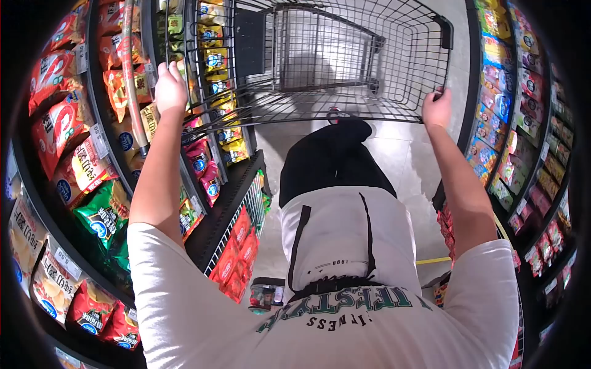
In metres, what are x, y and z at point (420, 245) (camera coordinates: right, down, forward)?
(1.276, 0.531, 1.566)

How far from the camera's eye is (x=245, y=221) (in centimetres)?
91.2

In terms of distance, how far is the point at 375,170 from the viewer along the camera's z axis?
2.074ft

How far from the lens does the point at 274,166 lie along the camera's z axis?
138.7cm

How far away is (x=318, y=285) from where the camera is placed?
0.32 meters

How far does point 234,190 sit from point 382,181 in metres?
0.71

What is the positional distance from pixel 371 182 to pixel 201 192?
26.86 inches

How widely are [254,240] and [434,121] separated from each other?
1010mm

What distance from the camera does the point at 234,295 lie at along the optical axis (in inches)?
30.54

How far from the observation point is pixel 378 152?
1137 mm

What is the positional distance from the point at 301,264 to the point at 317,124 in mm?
952

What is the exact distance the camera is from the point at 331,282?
32.1 centimetres

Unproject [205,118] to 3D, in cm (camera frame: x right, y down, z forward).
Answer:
(-39.3, -32.7, 72.0)

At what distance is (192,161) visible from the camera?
0.69 meters

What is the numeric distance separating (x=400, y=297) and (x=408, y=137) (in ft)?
3.89

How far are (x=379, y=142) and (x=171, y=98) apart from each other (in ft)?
3.78

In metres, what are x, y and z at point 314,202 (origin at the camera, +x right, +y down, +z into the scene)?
(0.052, 0.026, 0.510)

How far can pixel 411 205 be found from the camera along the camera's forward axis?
1.35m
